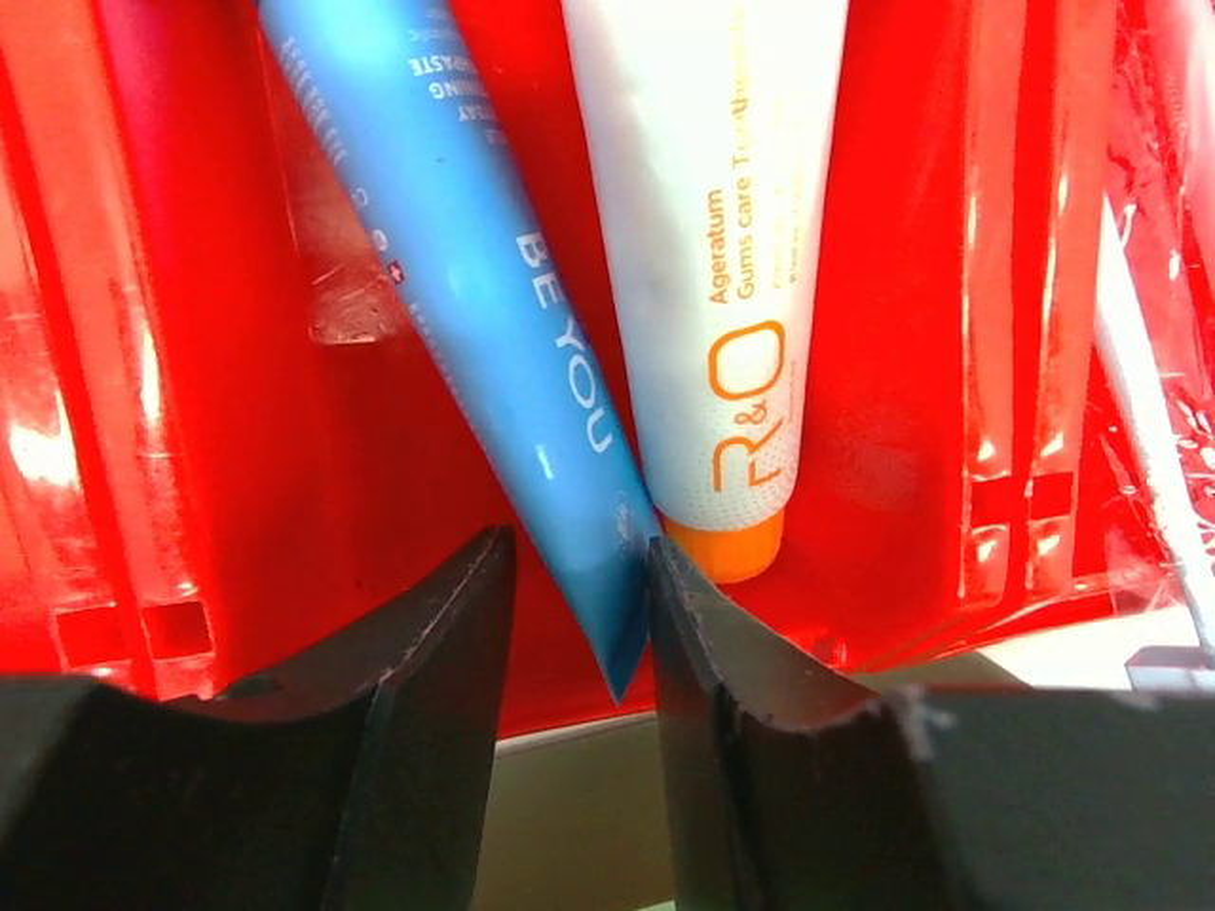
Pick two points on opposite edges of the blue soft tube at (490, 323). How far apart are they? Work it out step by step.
True size ≈ 2.3 cm
Opposite edges: (431, 354), (560, 289)
Apparent size = √((560 - 431)² + (354 - 289)²) = 144 px
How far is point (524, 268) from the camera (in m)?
0.113
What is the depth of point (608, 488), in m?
0.128
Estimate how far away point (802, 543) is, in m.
0.163
